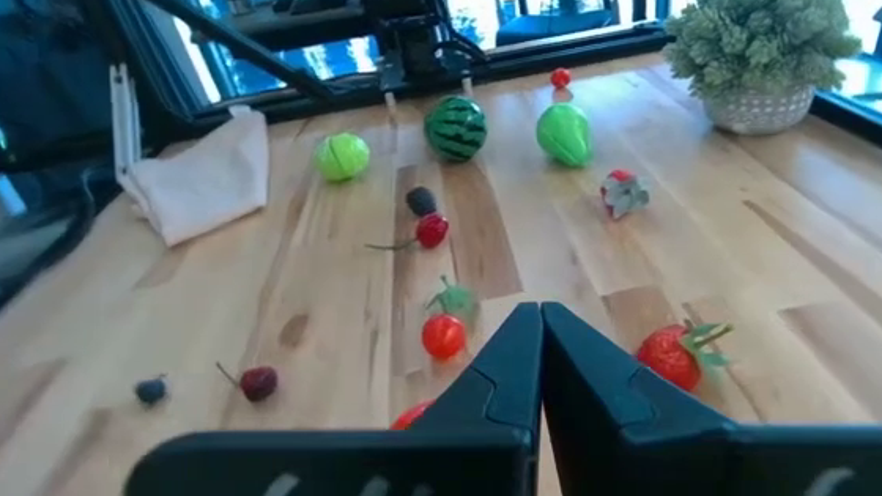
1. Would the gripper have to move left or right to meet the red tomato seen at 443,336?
It's left for the red tomato seen at 443,336.
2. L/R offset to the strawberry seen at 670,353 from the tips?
0.07 m right, more or less.
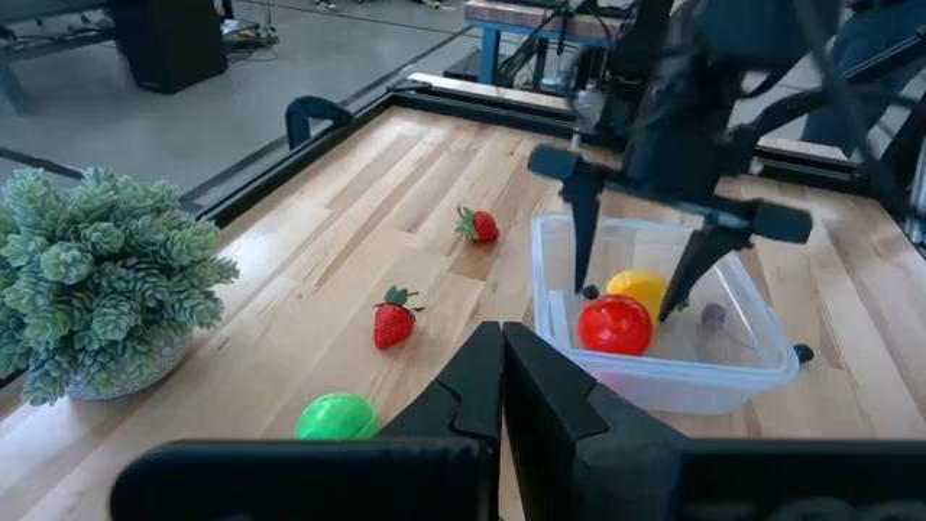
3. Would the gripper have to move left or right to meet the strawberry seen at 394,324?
It's left for the strawberry seen at 394,324.
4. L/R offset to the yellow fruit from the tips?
0.13 m right, more or less.
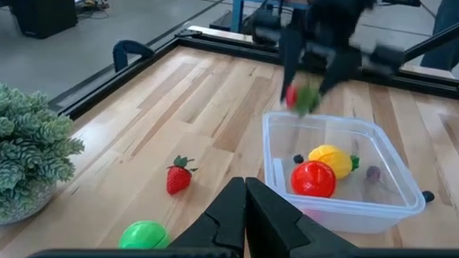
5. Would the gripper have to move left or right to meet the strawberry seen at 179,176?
It's left for the strawberry seen at 179,176.
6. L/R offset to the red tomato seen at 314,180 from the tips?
0.10 m right, more or less.
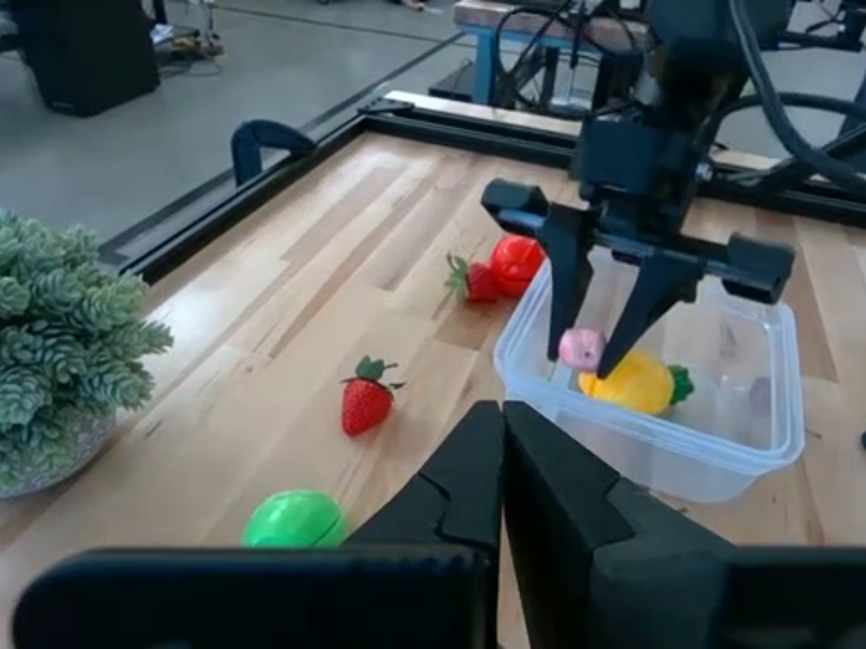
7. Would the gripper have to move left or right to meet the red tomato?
It's right for the red tomato.
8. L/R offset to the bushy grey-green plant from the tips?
0.21 m left, more or less.
